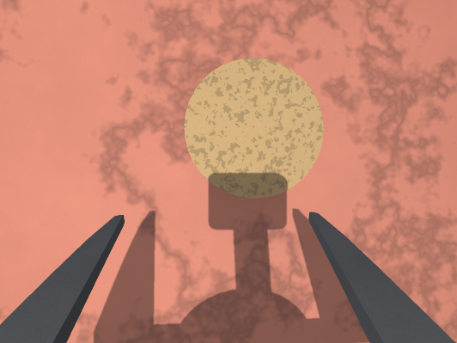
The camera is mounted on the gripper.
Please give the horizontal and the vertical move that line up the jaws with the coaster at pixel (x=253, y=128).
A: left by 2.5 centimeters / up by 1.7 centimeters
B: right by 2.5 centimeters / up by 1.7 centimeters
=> B
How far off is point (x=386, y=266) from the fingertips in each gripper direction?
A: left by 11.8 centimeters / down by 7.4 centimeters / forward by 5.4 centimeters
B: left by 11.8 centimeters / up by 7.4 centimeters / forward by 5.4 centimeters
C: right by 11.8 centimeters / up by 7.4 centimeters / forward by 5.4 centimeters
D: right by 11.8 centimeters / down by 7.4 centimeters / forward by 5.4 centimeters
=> D
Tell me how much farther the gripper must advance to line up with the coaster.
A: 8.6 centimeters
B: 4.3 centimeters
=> A
